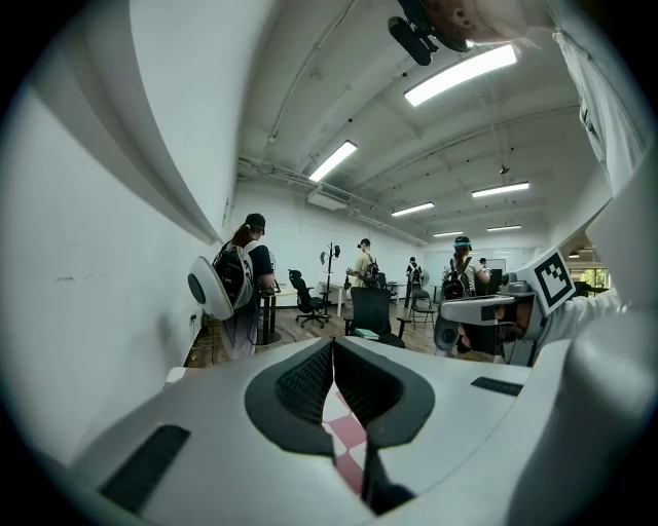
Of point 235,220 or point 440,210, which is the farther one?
point 440,210

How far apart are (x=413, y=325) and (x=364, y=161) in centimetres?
369.9

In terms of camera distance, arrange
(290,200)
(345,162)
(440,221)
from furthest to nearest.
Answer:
(440,221) > (290,200) > (345,162)

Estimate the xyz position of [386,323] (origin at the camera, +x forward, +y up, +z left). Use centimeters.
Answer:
(168.4, -71.0, -64.3)

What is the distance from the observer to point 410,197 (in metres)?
4.420

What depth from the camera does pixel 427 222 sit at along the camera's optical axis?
562.8cm

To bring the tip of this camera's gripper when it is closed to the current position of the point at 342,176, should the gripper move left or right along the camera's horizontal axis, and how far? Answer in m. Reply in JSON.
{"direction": "right", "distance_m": 0.292}

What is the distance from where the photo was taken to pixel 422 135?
196.3 centimetres

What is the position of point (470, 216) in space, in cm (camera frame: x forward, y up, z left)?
(440.0, 167.8, -507.0)

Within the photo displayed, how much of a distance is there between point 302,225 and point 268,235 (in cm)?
92.5

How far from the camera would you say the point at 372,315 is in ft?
5.726

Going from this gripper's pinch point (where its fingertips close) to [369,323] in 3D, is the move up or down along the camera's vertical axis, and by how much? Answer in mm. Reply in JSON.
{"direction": "down", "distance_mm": 654}

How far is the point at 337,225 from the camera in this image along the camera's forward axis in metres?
4.531

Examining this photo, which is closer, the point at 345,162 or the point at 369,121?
the point at 369,121

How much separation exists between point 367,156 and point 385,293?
269.8 cm

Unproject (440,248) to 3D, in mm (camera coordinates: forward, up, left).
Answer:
(5471, 571, -4403)

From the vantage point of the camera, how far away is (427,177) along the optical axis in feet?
10.874

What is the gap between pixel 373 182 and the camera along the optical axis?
344.6 cm

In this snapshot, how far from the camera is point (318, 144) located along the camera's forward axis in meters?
2.226

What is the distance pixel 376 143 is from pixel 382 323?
2.977m

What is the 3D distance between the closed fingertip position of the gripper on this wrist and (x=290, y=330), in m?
2.680

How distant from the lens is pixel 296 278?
2.564 metres

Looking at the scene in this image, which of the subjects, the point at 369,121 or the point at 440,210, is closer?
the point at 369,121

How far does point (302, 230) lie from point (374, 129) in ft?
9.023

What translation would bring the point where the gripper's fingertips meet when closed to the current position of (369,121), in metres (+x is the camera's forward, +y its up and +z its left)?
(1.805, 2.276, -0.605)

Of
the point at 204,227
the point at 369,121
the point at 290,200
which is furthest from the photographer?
the point at 290,200

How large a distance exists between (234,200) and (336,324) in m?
3.498
